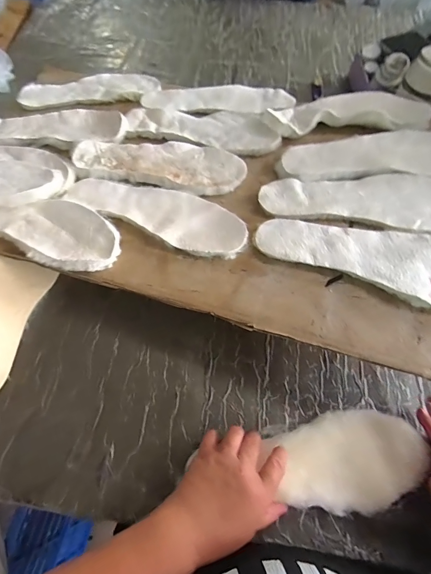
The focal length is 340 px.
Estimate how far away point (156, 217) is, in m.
0.491
